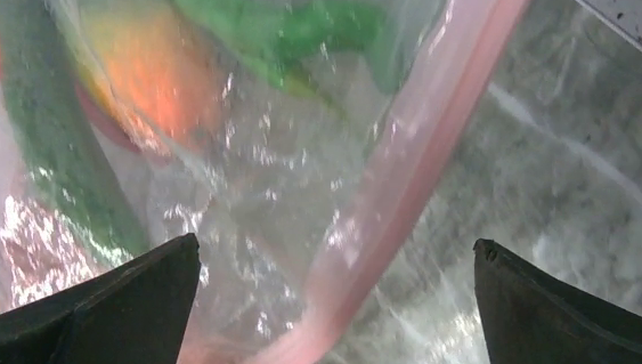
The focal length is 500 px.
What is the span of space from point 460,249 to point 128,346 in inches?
4.69

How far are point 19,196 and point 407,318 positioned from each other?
0.170 m

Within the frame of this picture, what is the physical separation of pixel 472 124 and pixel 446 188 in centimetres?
2.6

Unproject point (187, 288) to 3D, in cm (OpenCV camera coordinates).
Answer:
(-3.8, 3.0, 14.4)

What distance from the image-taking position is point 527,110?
0.167 meters

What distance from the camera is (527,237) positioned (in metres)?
0.167

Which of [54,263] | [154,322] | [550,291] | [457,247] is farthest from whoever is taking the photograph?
[54,263]

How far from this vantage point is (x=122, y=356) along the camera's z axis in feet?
0.339

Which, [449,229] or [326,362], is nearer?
[449,229]

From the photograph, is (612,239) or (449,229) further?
(449,229)

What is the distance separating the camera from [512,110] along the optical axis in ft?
0.559

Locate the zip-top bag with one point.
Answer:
(293, 166)

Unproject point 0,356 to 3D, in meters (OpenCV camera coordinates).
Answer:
(-0.043, 0.024, 0.069)

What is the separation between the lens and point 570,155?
0.159 m

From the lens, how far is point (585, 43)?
0.513ft

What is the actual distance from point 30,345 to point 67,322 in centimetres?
1.1

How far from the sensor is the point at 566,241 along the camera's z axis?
0.160m

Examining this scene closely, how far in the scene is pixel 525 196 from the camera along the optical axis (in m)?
0.168

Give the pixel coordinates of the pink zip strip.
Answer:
[407,144]
